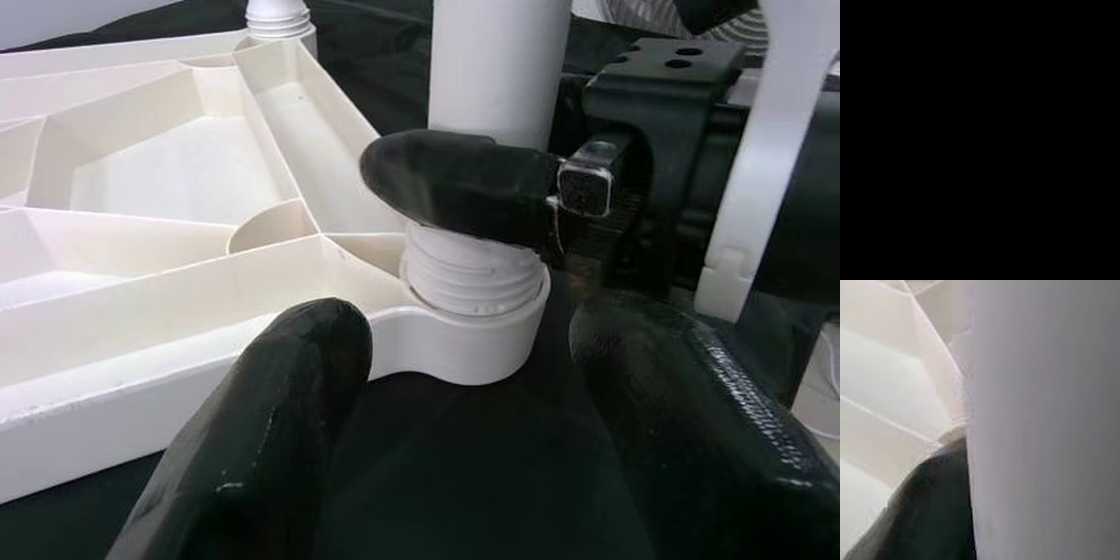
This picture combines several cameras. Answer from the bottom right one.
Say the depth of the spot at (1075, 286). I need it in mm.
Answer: 49 mm
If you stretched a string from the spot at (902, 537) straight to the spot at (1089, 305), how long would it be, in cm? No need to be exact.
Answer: 3 cm
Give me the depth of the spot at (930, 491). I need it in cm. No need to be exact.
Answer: 7 cm
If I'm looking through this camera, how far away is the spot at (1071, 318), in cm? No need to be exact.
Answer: 5 cm
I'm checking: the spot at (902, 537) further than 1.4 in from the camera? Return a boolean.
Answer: true
